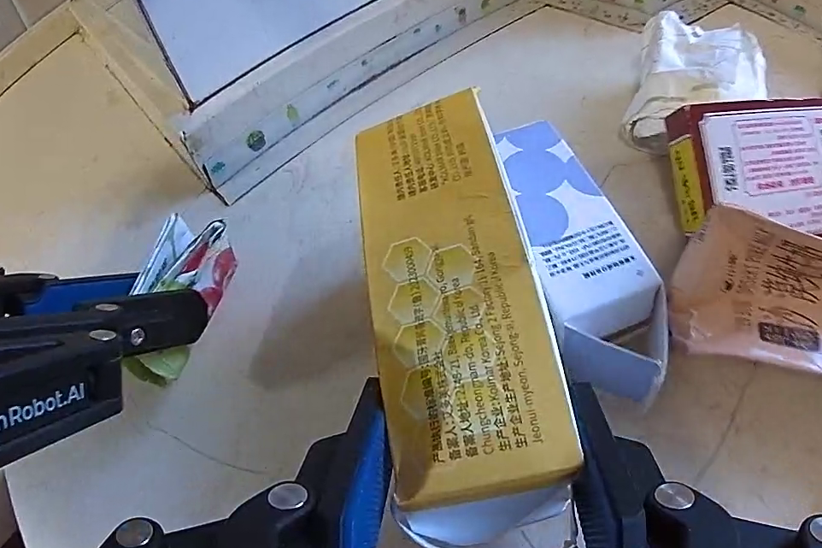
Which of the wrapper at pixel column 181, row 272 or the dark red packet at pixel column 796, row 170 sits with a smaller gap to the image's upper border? The dark red packet.
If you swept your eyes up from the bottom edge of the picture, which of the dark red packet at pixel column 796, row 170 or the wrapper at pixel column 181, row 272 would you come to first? The wrapper.
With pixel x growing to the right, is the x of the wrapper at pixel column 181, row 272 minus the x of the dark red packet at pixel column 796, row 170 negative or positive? Negative.
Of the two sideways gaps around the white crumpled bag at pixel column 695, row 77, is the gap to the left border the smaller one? No.
